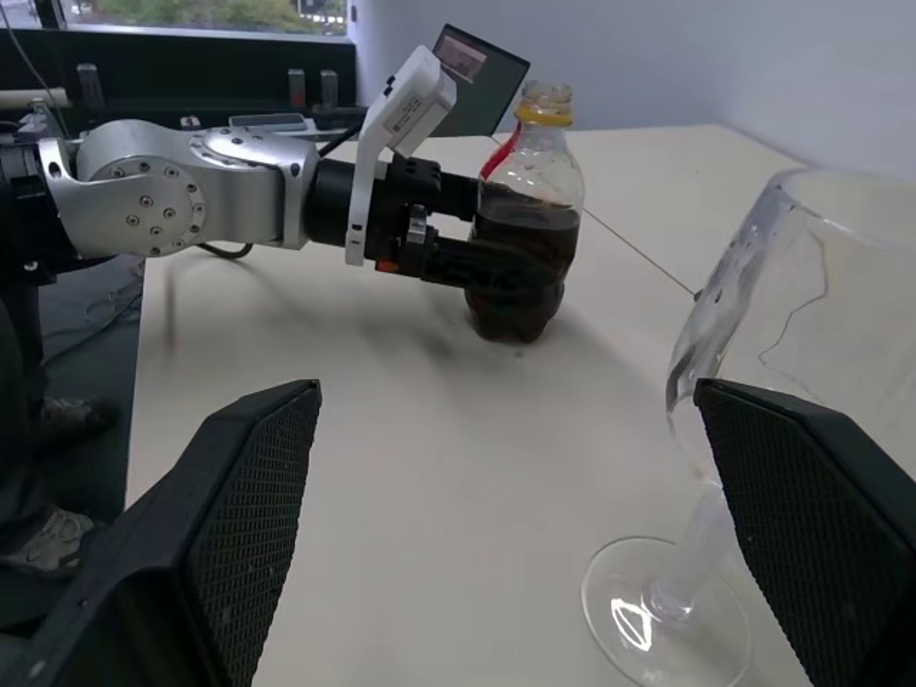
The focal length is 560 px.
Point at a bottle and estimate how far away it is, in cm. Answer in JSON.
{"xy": [533, 186], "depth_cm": 31.8}
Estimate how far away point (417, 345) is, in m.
0.36
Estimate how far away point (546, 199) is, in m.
0.32
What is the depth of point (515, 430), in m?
0.31
